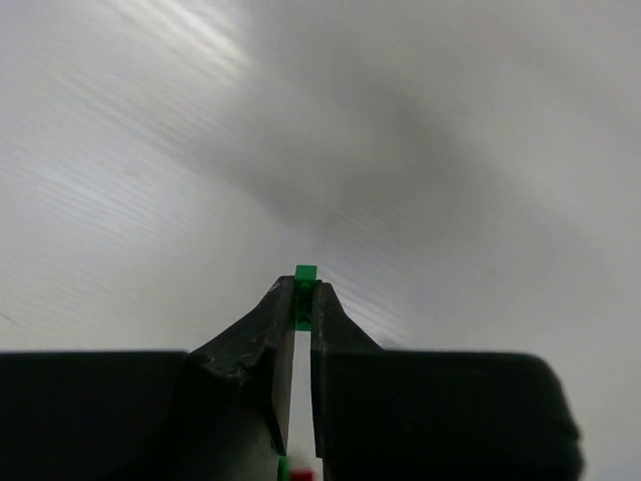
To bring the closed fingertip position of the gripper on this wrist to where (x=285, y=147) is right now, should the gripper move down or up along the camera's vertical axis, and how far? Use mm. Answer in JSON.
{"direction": "up", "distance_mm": 57}

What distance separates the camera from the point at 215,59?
0.485 feet

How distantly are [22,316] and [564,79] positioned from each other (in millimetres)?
269

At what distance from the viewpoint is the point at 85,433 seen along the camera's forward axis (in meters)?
0.029

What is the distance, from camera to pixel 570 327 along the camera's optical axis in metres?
0.229

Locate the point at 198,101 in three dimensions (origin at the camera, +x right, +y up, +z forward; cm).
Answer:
(-4.8, 5.6, 15.4)

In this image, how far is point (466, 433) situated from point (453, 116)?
16.0cm

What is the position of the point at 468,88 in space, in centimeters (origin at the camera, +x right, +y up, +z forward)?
(6.1, 6.5, 16.2)

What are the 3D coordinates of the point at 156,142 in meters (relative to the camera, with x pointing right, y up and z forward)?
(-0.066, 0.041, 0.159)

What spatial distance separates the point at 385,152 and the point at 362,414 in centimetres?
15.2

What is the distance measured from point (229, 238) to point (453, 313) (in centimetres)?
12.5

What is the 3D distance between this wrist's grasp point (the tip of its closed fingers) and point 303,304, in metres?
0.017

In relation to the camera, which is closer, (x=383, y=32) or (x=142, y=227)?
(x=383, y=32)

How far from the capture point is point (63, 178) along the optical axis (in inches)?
6.34

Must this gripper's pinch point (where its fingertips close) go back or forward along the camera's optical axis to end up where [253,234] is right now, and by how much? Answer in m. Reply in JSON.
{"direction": "forward", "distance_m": 0.032}

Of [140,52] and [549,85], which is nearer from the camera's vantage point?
[140,52]

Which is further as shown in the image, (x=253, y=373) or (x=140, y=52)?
(x=140, y=52)

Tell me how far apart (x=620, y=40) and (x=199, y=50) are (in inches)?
6.67

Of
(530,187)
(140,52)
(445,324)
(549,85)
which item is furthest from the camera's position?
(445,324)

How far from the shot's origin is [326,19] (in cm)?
14.6

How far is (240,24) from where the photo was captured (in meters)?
0.144

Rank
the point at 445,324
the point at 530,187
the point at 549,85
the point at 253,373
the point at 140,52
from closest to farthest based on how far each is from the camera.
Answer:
the point at 253,373 → the point at 140,52 → the point at 549,85 → the point at 530,187 → the point at 445,324

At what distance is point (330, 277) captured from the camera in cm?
19.6

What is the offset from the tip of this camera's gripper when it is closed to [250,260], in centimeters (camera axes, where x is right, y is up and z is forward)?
(-2.7, 0.9, 3.7)

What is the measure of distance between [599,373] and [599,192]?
5.10 inches

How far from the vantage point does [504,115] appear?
169 mm

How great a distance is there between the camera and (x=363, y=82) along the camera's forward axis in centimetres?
15.7
